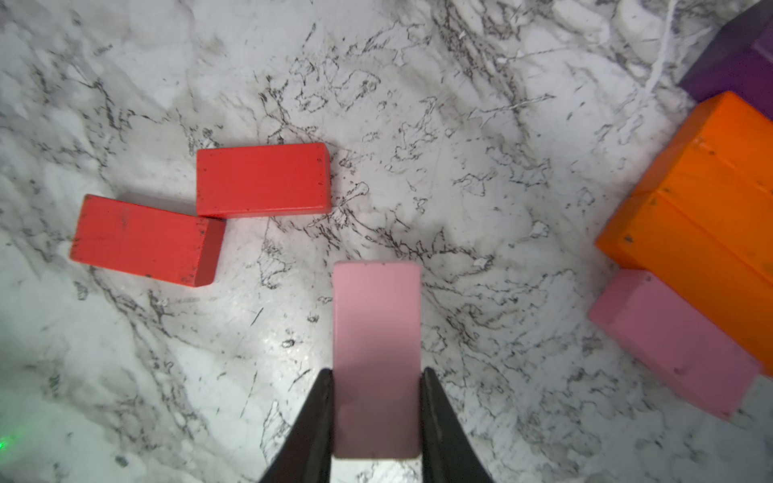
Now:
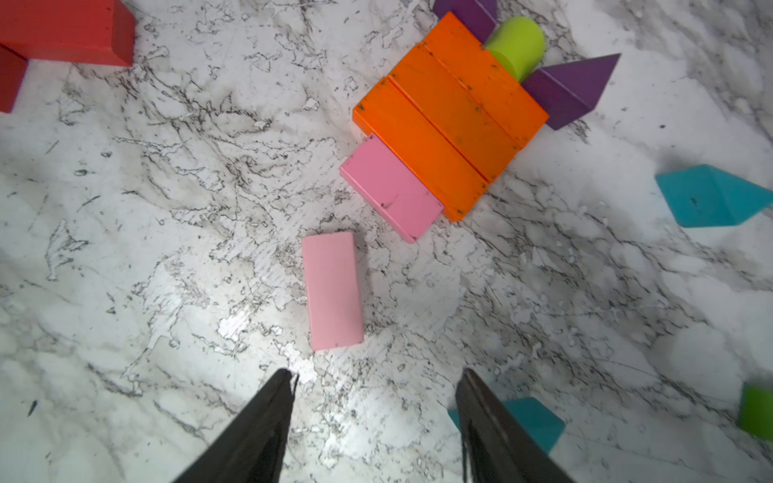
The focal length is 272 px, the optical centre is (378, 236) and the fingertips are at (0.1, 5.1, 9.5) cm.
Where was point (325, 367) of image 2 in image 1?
out of view
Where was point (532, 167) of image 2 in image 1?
out of view
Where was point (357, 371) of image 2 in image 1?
out of view
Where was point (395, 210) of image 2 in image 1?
[694, 376]
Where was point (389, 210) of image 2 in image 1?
[686, 377]
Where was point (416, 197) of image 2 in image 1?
[721, 354]
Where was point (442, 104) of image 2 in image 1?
[737, 219]
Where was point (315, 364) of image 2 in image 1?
out of view
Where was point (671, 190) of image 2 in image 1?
out of view
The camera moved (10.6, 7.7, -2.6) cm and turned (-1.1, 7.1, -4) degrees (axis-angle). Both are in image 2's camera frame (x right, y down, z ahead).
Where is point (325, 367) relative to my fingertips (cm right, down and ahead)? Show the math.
In image 1: out of view, so can't triangulate
Estimated depth: about 16.4 cm
Right of the camera: about -3.2 cm
Down from the camera: about 7.4 cm
From the fingertips = (right, down, depth) - fingertips = (-3.2, 7.4, 16.4) - (0.1, 5.1, 9.5) = (-3.3, 2.3, 6.9) cm
Between the fingers? no
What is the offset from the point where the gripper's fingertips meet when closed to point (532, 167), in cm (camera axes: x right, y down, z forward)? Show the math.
In image 1: out of view, so can't triangulate
Estimated depth: about 18.7 cm
Right of the camera: about 10.6 cm
Down from the camera: about -4.5 cm
From the fingertips = (right, down, depth) - fingertips = (10.6, -4.5, 18.7) - (0.1, 5.1, 9.5) = (10.5, -9.6, 9.2) cm
Between the fingers? no
